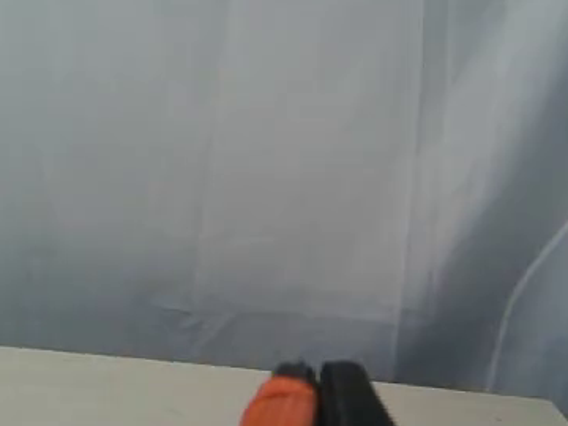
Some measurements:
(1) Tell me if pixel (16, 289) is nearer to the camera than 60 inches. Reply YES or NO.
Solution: YES
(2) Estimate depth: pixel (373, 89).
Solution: Approximately 30.0 inches
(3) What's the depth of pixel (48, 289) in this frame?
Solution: Approximately 32.4 inches
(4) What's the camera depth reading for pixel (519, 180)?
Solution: Approximately 31.3 inches
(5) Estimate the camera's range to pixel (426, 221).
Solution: Approximately 31.6 inches
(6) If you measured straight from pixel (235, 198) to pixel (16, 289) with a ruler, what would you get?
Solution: Approximately 9.8 inches
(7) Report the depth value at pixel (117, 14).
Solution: Approximately 29.6 inches
